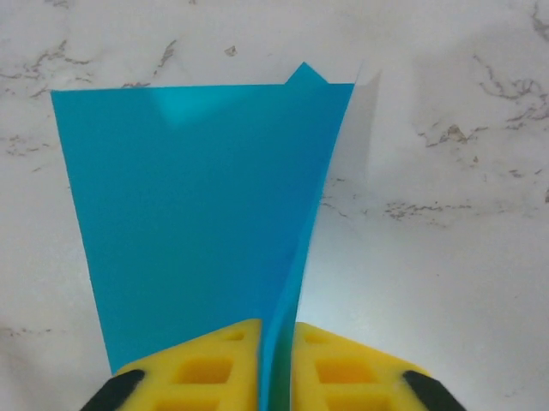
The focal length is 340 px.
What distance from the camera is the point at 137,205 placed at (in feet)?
0.402

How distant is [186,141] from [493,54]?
4.45 inches

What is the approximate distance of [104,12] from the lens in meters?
0.119

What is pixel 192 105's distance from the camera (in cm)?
12.0

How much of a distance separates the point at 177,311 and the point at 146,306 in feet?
0.038

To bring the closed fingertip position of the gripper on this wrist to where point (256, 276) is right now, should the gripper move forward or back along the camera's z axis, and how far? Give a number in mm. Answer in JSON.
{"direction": "forward", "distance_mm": 30}

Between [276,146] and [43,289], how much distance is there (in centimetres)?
10.2

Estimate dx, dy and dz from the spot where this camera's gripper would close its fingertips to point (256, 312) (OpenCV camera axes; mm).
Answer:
(-7, 2, 30)

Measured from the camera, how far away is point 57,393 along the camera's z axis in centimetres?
12.7

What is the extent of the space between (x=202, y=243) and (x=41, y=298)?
65mm

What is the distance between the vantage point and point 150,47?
0.120m

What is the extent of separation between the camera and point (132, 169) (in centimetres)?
12.2

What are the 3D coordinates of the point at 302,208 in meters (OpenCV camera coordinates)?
(0.010, 0.000, 0.121)

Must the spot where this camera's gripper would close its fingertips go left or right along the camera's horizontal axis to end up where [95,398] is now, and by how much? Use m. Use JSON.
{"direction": "left", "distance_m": 0.031}

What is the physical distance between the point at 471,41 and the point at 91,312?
16.9cm

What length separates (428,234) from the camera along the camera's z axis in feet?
0.400

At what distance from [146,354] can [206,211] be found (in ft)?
0.193

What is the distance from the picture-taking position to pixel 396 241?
0.122 meters

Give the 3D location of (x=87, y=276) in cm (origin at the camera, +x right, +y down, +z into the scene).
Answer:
(-6.9, 2.6, 12.5)

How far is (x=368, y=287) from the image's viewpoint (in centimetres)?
12.3

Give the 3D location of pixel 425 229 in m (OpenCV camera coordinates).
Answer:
(0.055, 0.008, 0.122)

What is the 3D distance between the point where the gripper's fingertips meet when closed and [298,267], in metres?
0.034
